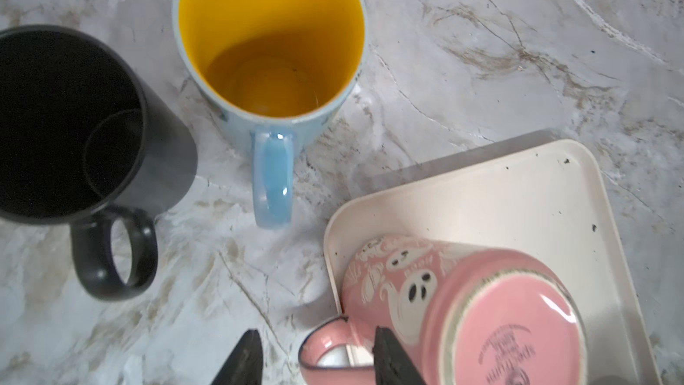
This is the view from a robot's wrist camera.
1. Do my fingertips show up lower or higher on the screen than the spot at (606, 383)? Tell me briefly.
In the picture, the fingertips appear higher than the spot at (606, 383).
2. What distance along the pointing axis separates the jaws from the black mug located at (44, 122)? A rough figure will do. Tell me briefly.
Around 10 cm forward.
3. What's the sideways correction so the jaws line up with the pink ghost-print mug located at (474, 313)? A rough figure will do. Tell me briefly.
Close to 7 cm to the right.
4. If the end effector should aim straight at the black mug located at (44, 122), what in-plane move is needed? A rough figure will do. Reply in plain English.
Needs 15 cm to the left and 4 cm up to point at the black mug located at (44, 122).
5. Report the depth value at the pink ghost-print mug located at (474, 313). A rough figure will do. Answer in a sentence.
The pink ghost-print mug located at (474, 313) sits about 12 cm away.
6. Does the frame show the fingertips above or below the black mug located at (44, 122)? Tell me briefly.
The fingertips appear below the black mug located at (44, 122) in the frame.
